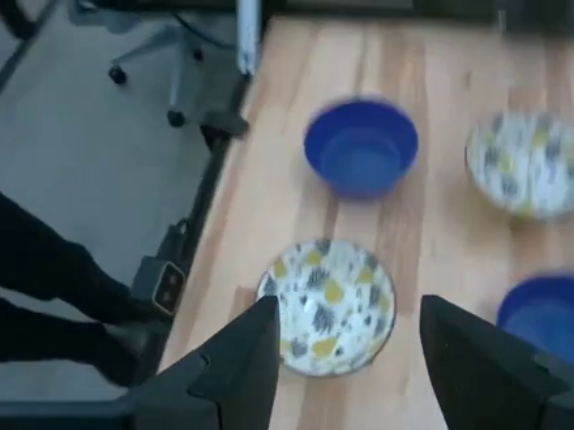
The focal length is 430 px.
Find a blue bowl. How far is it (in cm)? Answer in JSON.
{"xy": [362, 136], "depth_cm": 48.5}
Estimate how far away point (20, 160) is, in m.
1.588
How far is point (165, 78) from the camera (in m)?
1.708
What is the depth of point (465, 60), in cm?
52.9
